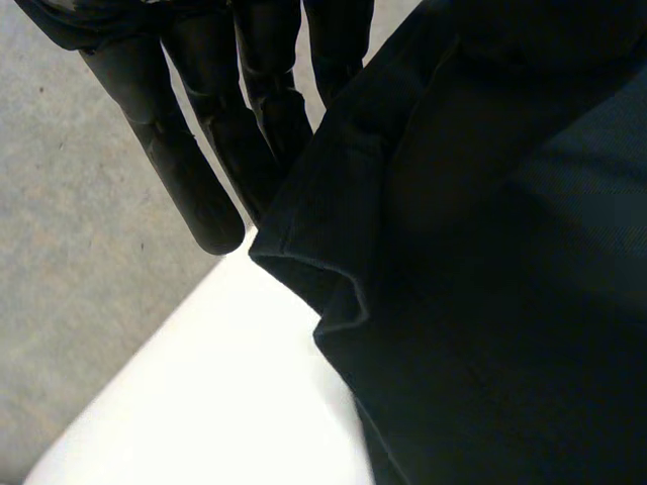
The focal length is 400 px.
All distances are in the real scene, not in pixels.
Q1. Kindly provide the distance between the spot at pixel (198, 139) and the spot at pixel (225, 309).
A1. 25.9 cm

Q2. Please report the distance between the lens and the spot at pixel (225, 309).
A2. 49.3 cm

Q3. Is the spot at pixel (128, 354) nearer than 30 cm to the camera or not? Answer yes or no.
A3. no

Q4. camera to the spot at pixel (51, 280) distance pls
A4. 52.4 cm

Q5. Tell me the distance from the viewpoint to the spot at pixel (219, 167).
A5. 60.3 cm

